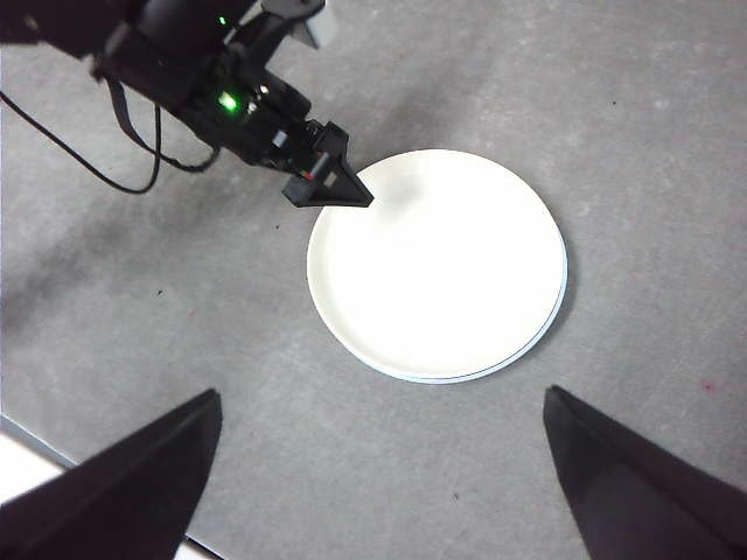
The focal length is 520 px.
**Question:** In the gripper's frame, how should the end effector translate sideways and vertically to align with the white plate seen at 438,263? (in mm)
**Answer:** right 47 and down 78

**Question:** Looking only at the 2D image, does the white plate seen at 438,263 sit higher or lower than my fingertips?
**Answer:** higher

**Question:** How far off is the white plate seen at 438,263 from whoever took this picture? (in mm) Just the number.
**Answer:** 447

